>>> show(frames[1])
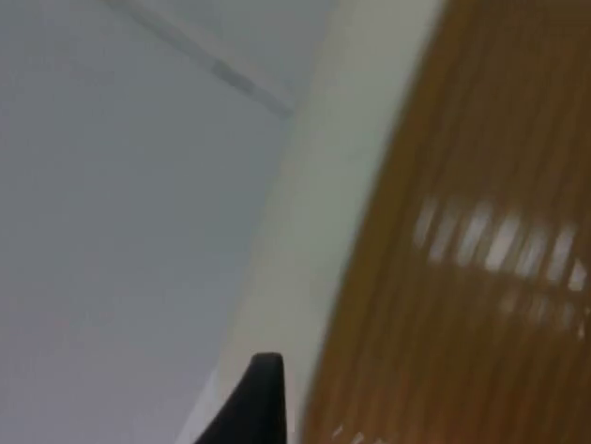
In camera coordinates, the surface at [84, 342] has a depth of 19.9 in.
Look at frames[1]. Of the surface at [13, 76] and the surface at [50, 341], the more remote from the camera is the surface at [50, 341].
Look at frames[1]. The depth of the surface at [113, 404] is 22.0 in.
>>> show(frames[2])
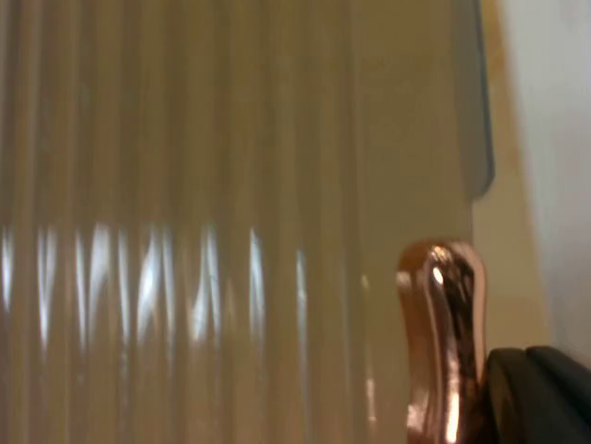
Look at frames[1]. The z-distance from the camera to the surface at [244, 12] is 18.6 in.
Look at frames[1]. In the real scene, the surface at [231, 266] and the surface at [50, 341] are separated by 7.1 in, point to point.
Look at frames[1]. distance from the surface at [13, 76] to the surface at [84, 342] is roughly 9.4 in
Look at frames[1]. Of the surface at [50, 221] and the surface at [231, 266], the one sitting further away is the surface at [231, 266].
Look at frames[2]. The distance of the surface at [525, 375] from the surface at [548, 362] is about 0.4 in.
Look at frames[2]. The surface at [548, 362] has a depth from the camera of 4.4 in.
